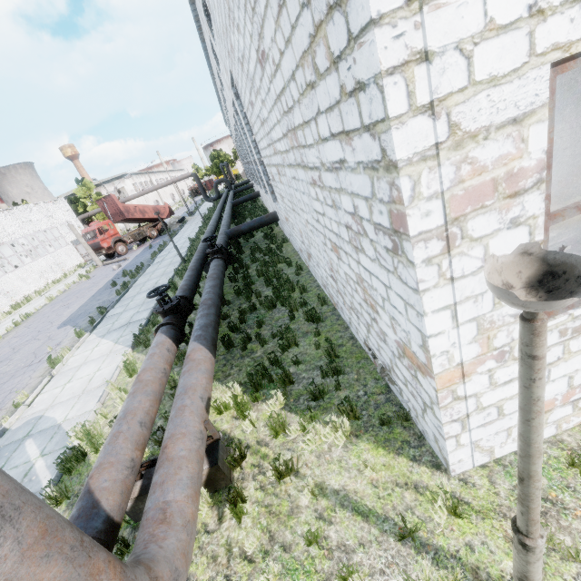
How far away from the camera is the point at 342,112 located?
247 centimetres

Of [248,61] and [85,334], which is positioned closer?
[248,61]

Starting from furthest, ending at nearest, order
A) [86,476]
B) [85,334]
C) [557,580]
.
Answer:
[85,334] > [86,476] > [557,580]

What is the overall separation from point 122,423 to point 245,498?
7.15 feet

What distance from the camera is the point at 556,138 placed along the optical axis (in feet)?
25.3

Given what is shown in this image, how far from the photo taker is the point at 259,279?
37.2ft

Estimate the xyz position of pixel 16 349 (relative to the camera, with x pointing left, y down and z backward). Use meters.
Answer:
(13.49, 2.93, -14.31)

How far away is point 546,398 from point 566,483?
87cm

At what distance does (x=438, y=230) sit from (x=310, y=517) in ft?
12.2

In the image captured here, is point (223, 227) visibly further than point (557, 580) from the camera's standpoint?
Yes

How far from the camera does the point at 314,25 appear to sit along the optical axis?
235cm

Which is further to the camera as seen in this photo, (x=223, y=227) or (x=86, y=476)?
(x=223, y=227)

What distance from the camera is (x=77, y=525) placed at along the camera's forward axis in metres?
3.21

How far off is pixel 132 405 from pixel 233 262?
9907 mm

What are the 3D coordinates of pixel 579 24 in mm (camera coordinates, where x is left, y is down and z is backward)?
(-1792, -1646, -1801)

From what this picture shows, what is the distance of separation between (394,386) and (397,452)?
96 centimetres

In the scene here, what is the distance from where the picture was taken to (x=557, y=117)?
37.5 feet

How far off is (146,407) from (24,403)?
24.3 ft

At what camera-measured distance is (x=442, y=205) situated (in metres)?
2.12

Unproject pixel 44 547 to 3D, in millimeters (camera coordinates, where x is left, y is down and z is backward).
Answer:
(1419, 1487, -1679)

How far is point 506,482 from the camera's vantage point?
10.8ft

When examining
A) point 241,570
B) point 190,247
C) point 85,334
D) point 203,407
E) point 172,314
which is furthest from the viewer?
point 190,247

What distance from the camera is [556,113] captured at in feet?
37.3
